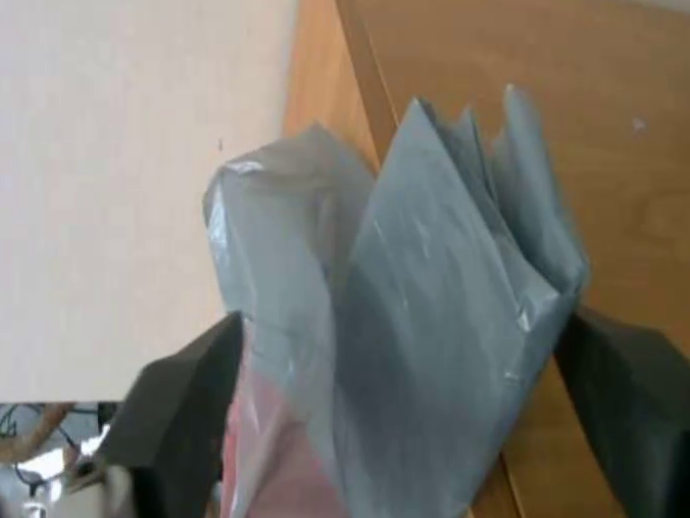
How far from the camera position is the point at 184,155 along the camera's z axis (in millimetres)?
409

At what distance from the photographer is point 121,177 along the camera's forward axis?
0.409 m

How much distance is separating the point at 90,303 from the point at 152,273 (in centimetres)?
6.6

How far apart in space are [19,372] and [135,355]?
0.114 metres

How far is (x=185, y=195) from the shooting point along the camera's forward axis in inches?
16.93

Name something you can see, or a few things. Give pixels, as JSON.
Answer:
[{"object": "bag", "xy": [416, 301]}]

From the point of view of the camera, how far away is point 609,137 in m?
0.256

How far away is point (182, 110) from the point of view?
0.389 meters

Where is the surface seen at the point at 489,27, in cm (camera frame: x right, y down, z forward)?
(8.7, -10.5, 29.9)

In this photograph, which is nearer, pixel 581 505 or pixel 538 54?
pixel 581 505

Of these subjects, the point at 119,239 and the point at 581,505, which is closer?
the point at 581,505

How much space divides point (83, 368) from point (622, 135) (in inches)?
20.28

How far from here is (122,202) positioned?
42.2 centimetres

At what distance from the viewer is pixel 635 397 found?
0.100m

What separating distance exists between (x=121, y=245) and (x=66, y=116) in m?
0.101

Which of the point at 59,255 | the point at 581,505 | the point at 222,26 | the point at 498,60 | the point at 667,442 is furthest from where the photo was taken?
the point at 59,255

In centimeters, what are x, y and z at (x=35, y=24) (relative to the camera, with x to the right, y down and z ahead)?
(-20.7, -11.8, 33.6)

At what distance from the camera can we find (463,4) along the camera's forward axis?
12.21 inches
